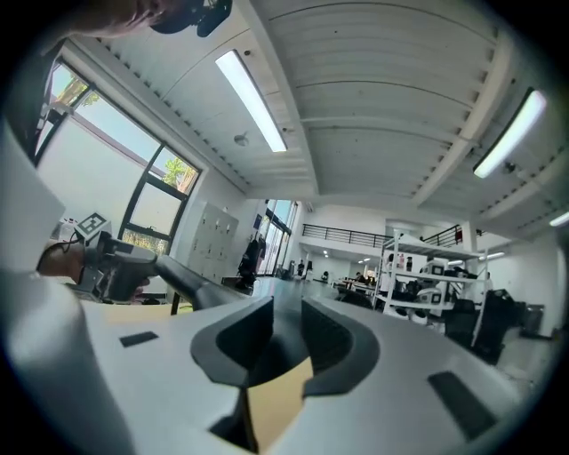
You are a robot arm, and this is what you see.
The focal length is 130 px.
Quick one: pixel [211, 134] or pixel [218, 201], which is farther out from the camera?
pixel [218, 201]
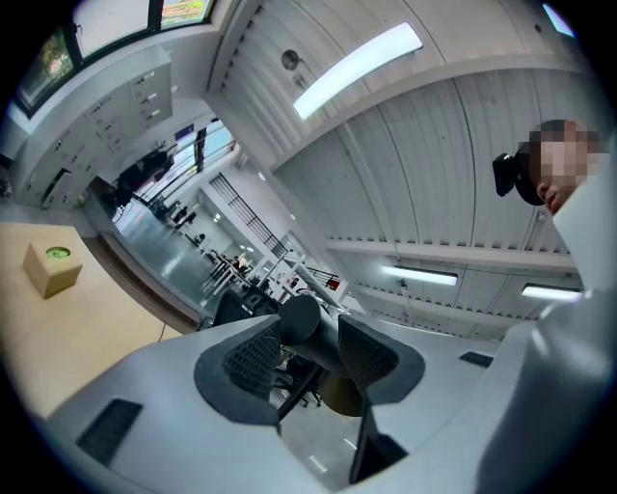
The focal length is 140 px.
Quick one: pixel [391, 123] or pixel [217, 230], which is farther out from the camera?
pixel [217, 230]
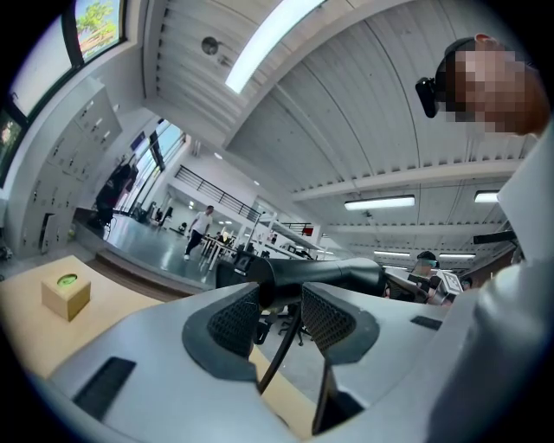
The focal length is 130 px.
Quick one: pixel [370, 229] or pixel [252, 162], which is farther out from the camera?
pixel [370, 229]
